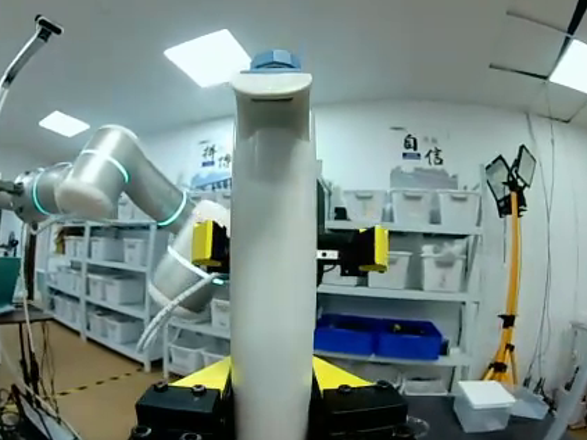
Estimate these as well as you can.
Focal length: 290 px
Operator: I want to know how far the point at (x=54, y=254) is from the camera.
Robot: 303.7 centimeters
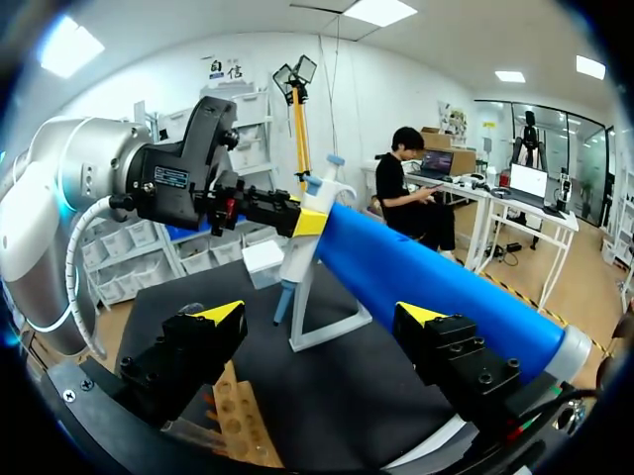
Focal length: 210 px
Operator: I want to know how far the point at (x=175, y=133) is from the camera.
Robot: 130.0 centimeters
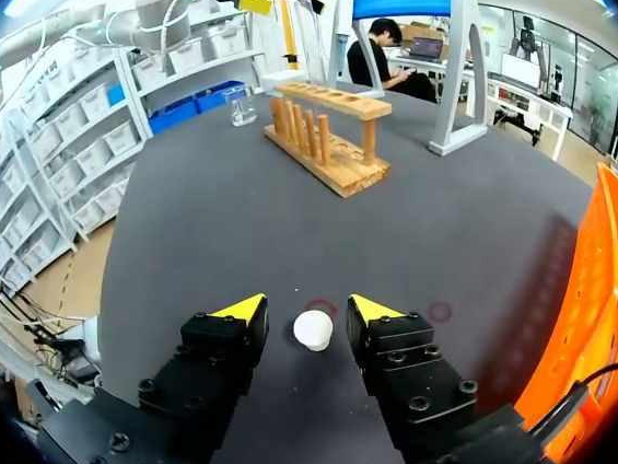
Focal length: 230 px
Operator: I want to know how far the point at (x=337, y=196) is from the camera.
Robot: 23.6 centimeters
